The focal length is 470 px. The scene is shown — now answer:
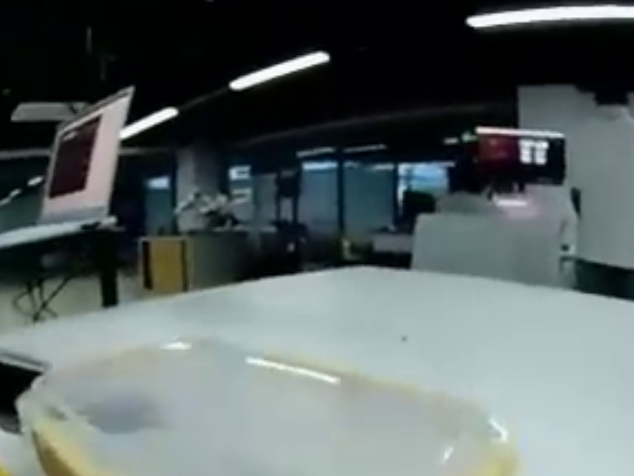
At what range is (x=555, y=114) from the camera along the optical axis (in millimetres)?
4978

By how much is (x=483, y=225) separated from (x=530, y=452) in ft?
4.037

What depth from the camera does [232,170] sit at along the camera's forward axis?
5875 millimetres

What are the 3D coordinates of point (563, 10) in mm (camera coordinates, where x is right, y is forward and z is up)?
(1968, 3138, 1968)

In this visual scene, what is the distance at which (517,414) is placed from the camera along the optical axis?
300 mm

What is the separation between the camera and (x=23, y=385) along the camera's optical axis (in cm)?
20.0

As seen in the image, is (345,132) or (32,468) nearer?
(32,468)

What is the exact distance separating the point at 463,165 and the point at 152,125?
386.1cm

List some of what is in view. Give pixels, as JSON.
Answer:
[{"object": "container", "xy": [261, 470]}]

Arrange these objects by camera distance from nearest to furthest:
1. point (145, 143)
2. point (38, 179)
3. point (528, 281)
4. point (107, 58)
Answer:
point (528, 281) < point (107, 58) < point (38, 179) < point (145, 143)

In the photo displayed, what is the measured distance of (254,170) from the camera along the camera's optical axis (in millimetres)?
5834

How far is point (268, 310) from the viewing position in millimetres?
685

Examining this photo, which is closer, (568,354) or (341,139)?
(568,354)

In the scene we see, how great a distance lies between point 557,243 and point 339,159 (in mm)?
4378

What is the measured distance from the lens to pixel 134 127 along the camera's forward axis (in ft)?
18.835

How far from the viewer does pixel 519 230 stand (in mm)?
1348

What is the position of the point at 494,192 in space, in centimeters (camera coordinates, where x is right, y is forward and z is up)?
(123.2, 314.6, 36.5)

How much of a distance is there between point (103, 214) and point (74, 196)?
0.468ft
